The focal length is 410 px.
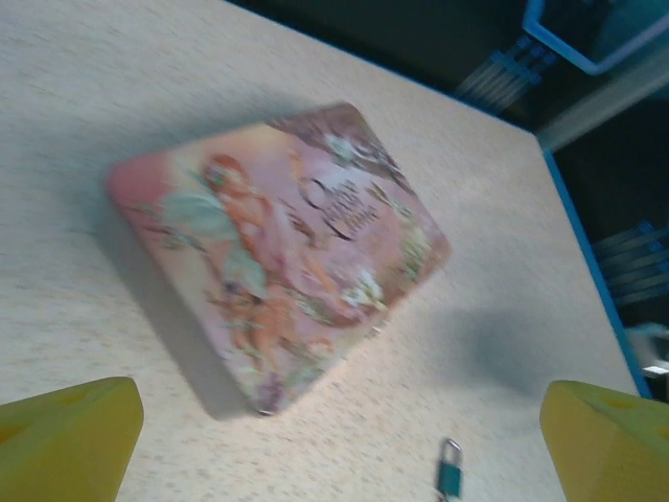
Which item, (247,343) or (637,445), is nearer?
(637,445)

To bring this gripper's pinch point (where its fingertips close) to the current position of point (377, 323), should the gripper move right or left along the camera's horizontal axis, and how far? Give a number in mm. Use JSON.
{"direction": "right", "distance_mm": 31}

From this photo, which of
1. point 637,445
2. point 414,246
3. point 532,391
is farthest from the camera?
point 532,391

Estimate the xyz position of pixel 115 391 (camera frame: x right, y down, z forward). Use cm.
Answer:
(-4.6, 2.9, 8.4)

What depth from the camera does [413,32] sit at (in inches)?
23.59

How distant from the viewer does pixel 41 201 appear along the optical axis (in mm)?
290

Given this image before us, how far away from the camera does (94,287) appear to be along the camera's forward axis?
28.7 cm

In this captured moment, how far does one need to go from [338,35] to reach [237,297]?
18.80 inches

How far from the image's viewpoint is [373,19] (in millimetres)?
569

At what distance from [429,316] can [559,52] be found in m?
0.537

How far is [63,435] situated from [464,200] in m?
0.587

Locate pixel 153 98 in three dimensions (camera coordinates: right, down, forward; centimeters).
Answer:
(-16.8, -14.0, 37.4)

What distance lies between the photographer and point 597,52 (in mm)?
691

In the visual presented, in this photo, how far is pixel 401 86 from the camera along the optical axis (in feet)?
2.061

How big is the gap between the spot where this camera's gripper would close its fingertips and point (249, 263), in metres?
0.182

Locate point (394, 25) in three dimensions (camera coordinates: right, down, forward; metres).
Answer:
(0.087, -0.324, 0.583)

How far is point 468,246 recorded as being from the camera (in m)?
0.555

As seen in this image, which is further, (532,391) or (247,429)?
(532,391)

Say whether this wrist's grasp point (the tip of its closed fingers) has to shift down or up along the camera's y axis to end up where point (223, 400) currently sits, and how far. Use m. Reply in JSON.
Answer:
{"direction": "down", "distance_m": 0.077}

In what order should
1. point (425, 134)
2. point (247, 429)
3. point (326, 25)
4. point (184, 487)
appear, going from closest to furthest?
point (184, 487) < point (247, 429) < point (326, 25) < point (425, 134)

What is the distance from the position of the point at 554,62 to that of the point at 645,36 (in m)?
0.144

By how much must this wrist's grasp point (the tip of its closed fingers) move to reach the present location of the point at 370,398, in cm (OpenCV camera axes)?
(3.2, 10.3, 28.1)

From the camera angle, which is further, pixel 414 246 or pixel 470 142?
pixel 470 142

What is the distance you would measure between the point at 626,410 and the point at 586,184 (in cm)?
88.7

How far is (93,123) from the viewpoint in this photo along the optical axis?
0.333 meters

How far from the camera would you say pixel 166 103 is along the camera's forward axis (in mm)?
380

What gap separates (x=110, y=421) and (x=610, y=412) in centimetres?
9.6
